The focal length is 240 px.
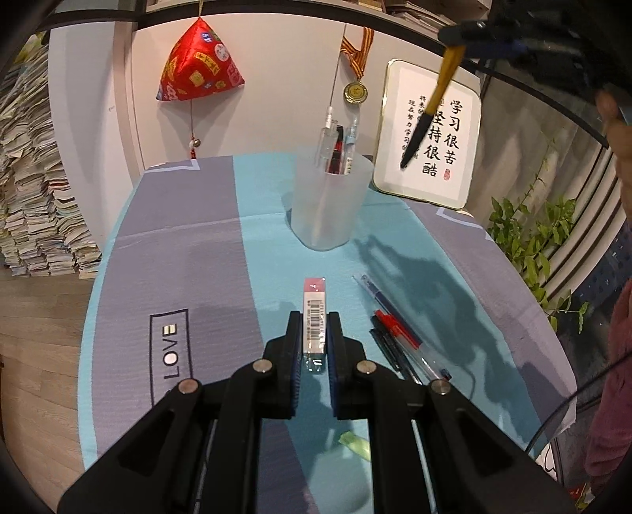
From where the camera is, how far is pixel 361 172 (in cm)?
20.6

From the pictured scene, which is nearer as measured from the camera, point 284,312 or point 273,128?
point 284,312

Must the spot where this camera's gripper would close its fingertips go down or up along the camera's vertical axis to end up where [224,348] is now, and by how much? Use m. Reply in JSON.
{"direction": "down", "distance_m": 0.037}

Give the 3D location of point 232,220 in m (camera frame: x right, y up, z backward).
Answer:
(-0.103, 0.045, -0.277)

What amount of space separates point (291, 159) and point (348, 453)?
42.9cm

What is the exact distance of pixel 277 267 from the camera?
9.48 inches

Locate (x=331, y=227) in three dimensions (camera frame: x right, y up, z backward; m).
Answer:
(0.014, 0.031, -0.244)

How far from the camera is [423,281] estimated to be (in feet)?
0.85

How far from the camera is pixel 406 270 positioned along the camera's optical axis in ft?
0.88

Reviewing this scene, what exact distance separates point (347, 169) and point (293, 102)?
0.42m

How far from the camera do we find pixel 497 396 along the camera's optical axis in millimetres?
163

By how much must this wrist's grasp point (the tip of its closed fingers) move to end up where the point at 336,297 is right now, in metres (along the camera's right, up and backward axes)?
(0.018, -0.003, -0.096)

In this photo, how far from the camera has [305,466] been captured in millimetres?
121

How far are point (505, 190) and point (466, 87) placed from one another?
56.3 cm

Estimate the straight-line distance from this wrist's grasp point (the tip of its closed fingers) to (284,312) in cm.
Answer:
8.3

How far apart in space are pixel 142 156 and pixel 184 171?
1.070ft

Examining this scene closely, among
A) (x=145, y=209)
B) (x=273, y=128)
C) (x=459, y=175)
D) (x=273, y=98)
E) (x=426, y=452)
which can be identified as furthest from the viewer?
(x=273, y=128)

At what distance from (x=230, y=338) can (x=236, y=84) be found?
535mm

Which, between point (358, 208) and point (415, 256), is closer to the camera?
point (358, 208)

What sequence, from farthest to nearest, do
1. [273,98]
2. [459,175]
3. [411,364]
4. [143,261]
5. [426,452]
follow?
[273,98] > [459,175] > [143,261] > [411,364] > [426,452]

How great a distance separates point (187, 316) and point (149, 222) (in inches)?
6.10

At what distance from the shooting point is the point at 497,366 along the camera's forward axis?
18.8 centimetres

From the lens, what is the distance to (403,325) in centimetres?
21.2

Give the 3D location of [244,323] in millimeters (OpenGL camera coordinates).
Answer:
(-62, -55, -194)

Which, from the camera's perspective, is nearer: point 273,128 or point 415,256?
point 415,256

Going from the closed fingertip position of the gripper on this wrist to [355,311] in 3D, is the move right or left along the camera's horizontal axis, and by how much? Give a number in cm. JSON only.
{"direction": "right", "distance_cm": 3.5}

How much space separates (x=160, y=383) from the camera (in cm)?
14.0
